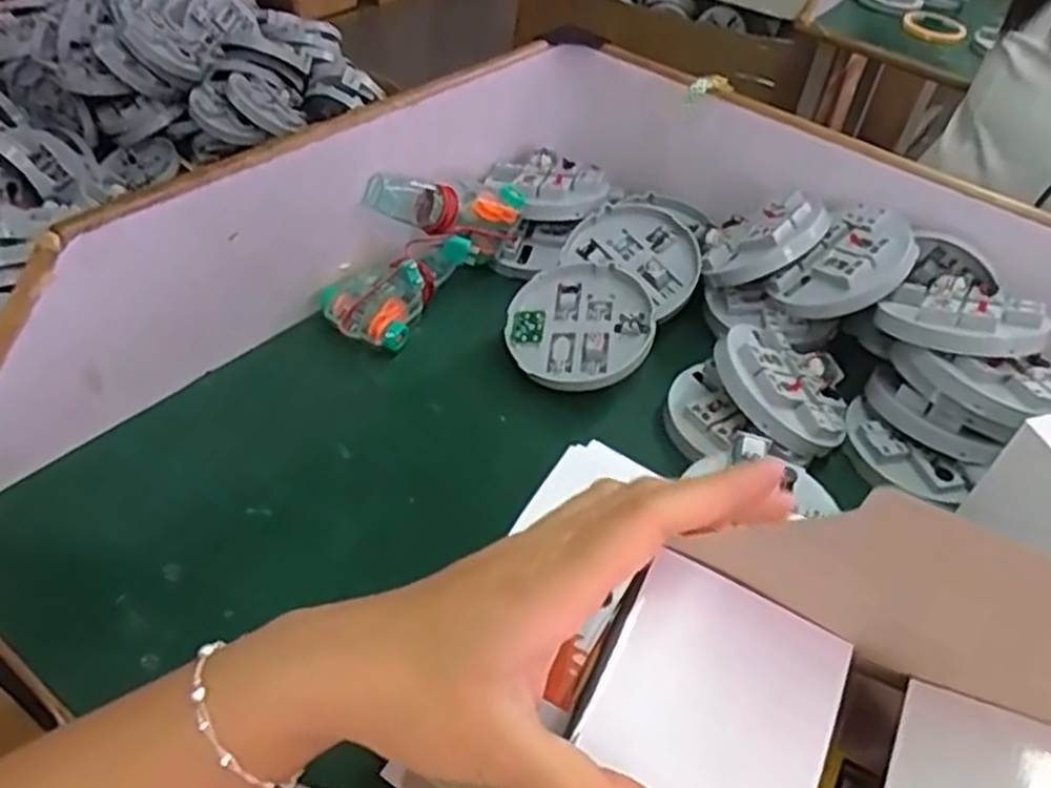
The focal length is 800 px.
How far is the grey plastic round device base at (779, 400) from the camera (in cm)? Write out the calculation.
Edge pixels: (730, 329), (843, 441)
Physical size ≈ 10.8 cm
Apparent size = √((843 - 730)² + (441 - 329)²) = 159 px
Depth = focal length · physical size / apparent size = 800 · 10.8 / 159 = 54.3 cm
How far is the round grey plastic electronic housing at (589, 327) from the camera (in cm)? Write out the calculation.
Edge pixels: (503, 328), (656, 327)
Physical size ≈ 11.0 cm
Apparent size = √((656 - 503)² + (328 - 327)²) = 153 px
Depth = focal length · physical size / apparent size = 800 · 11.0 / 153 = 57.5 cm
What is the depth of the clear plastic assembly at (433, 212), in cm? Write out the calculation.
Edge pixels: (361, 201), (521, 217)
Physical size ≈ 12.0 cm
Apparent size = √((521 - 361)² + (217 - 201)²) = 161 px
Depth = focal length · physical size / apparent size = 800 · 12.0 / 161 = 59.6 cm
